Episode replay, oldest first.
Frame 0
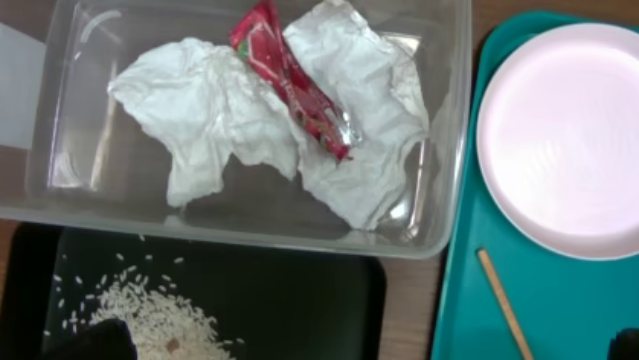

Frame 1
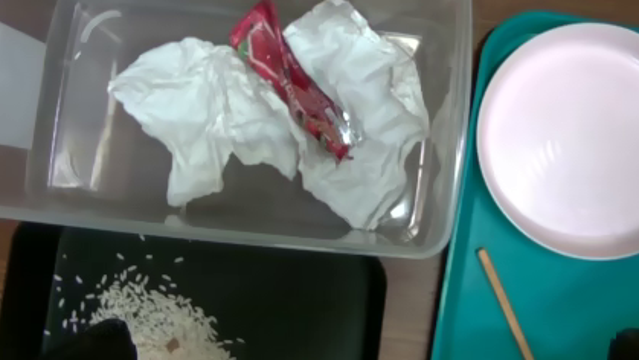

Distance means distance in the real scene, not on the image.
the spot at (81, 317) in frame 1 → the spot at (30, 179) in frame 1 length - 11.4 centimeters
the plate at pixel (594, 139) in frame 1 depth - 38.4 centimeters
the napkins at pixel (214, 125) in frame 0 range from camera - 38.9 centimeters
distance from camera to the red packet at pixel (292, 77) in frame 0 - 36.6 centimeters
